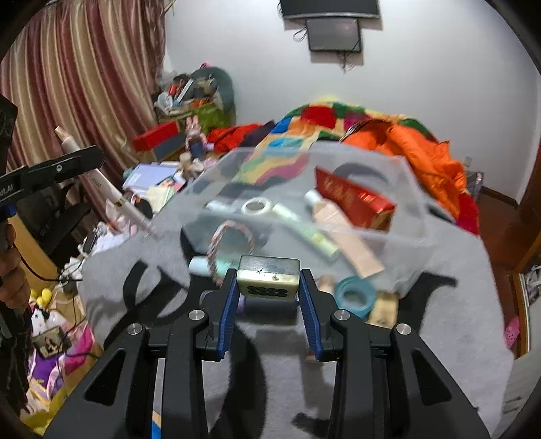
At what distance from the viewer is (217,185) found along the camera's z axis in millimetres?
292

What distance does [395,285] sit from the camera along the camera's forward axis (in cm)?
15.8

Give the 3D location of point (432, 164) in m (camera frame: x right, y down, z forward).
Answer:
(0.420, -0.151, 0.385)

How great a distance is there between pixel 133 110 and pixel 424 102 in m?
2.455

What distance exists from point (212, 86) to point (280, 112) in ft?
2.203

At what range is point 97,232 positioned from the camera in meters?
0.694

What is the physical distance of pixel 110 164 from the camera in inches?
55.93

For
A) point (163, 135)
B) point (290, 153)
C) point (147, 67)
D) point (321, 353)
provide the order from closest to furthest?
point (321, 353), point (290, 153), point (163, 135), point (147, 67)

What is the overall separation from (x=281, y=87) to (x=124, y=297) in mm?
1846

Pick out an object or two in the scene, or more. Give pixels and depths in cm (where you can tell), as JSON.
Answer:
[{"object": "mahjong tile", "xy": [268, 278], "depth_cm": 11.0}, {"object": "clear bin", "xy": [399, 233]}]

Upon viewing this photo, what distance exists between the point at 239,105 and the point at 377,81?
1.263 meters

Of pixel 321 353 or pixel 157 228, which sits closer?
pixel 321 353

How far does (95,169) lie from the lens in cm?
12.2

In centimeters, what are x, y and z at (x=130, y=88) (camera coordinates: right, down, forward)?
(-120.9, -120.7, 126.2)

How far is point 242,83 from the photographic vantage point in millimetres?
1597

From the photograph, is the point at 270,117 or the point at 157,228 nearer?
the point at 157,228

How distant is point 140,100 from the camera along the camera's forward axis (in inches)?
55.82

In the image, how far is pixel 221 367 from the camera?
0.140 metres
